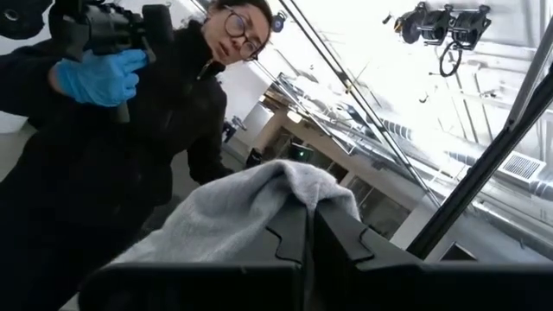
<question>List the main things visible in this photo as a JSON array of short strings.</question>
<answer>["person wearing glasses", "blue glove", "black handheld device", "grey cloth", "black gripper", "ceiling pipes and ducts"]</answer>
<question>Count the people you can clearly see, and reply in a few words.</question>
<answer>One person</answer>
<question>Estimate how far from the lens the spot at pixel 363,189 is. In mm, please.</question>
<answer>5063 millimeters</answer>
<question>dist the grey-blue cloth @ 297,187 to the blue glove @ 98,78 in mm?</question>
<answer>397 millimeters</answer>
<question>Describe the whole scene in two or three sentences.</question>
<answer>The camera looks up past a black gripper with a grey cloth at its jaws. On the left, a person in dark clothing and glasses leans over, holding a black device in a blue-gloved hand. Behind them is a bright indoor space with exposed pipes and ducts along the ceiling.</answer>
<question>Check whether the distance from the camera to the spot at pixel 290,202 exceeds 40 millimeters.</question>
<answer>Yes</answer>
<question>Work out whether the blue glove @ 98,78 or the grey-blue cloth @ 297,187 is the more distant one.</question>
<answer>The blue glove</answer>
